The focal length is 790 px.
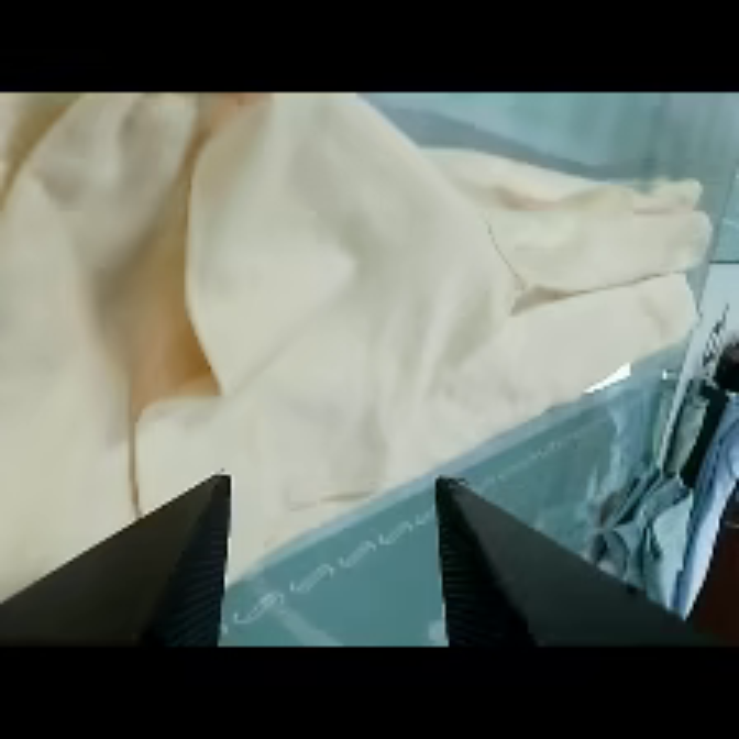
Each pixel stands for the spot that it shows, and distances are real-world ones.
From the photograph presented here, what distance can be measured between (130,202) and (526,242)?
0.277 metres

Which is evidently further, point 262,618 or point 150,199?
point 262,618

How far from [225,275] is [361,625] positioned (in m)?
0.218

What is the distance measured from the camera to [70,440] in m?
0.220

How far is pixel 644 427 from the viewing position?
2.576 feet

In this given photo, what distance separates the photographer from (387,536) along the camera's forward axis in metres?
0.395

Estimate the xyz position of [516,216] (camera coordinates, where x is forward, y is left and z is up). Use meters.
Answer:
(0.420, -0.091, 0.088)

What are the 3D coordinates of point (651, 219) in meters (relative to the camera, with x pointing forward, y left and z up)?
(0.610, -0.237, 0.126)

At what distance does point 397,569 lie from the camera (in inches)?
16.34

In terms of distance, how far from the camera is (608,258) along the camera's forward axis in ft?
1.849

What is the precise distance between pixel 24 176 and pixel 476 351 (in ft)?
0.919

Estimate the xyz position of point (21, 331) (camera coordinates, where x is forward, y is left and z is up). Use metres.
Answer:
(0.198, 0.081, 0.013)

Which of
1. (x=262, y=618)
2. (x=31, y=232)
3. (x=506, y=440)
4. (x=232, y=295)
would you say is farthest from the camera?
(x=506, y=440)

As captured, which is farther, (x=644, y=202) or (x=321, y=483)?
(x=644, y=202)

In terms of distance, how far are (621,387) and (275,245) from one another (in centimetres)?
48.6

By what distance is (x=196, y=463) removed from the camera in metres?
0.265

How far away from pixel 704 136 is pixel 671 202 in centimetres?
8.4

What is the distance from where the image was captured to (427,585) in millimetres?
451

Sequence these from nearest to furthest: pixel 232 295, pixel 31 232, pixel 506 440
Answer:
pixel 31 232 < pixel 232 295 < pixel 506 440

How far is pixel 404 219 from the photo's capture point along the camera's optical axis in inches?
13.01

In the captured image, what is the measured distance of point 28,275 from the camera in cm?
19.6

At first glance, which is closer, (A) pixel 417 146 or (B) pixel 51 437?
(B) pixel 51 437

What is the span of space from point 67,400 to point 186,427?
49 mm
